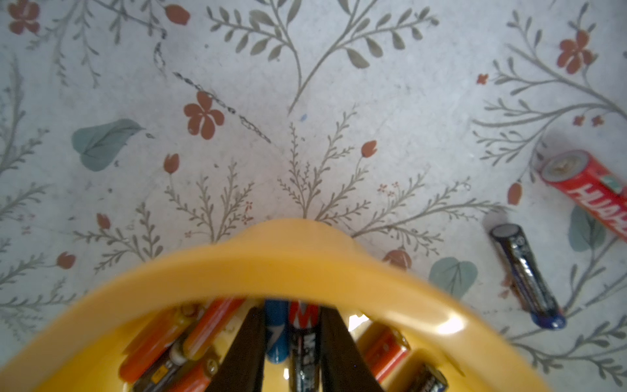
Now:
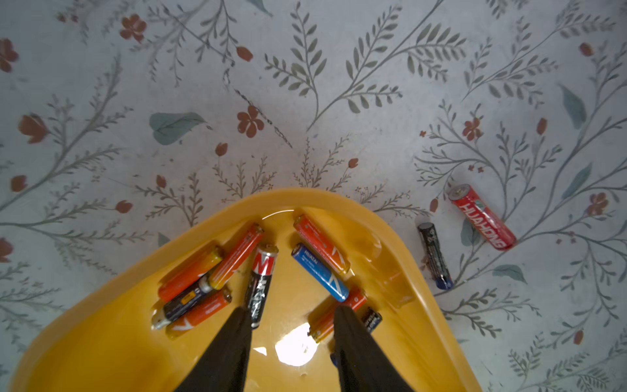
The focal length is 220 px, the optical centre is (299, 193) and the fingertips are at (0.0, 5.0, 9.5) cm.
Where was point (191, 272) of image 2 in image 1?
[159, 340]
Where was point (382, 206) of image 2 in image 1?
[425, 209]
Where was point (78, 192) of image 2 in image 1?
[10, 250]
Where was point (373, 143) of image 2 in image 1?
[397, 111]
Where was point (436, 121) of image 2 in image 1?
[505, 52]
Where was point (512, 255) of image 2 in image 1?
out of view
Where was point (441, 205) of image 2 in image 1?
[527, 191]
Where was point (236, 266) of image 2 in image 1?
[218, 326]
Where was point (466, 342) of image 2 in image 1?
out of view
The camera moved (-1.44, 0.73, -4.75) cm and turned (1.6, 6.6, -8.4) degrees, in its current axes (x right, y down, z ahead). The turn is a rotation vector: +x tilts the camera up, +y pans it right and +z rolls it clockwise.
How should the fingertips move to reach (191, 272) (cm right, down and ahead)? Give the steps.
In image 1: (159, 340)
Lens distortion: small
Corrected for the turn = (159, 340) rotated by (-1.6, -6.6, 8.4) degrees = (93, 337)
Shift in x = 93 - 191 = -98 px
Pixels from centre = 93 - 299 = -206 px
Depth = (focal length * move right - pixels from centre * move ahead) / shift = (220 * (-1.44) - (-206) * (-4.75)) / (-98) = (-316.8 - 978.5) / (-98) = -1295.3 / (-98) = 13.2 cm
Right of the camera ≈ -6.5 cm
Down from the camera ≈ 4.4 cm
From the fingertips = (right, down, depth) - fingertips = (-6.5, 4.4, 13.2) - (0.0, 5.0, 9.5) = (-6.5, -0.6, 3.7) cm
Between the fingers? no
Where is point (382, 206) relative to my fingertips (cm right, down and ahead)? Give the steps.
In image 1: (425, 209)
Lens distortion: small
Corrected for the turn = (425, 209) rotated by (-1.6, -6.6, 8.4) degrees = (390, 230)
Shift in y = 230 - 206 = 24 px
Pixels from centre = 230 - 193 = 37 px
Depth = (focal length * move down - pixels from centre * move ahead) / shift = (220 * 0.73 - 37 * (-4.75)) / 24 = (160.6 - (-175.75)) / 24 = 336.35 / 24 = 14.0 cm
Right of the camera = (x - centre x) * depth / focal length = (382 - 299) * 14.0 / 220 = 5.3 cm
Down from the camera = (y - centre y) * depth / focal length = (206 - 193) * 14.0 / 220 = 0.8 cm
From the fingertips = (right, down, depth) - fingertips = (5.3, 0.8, 14.0) - (0.0, 5.0, 9.5) = (5.3, -4.2, 4.5) cm
Between the fingers? no
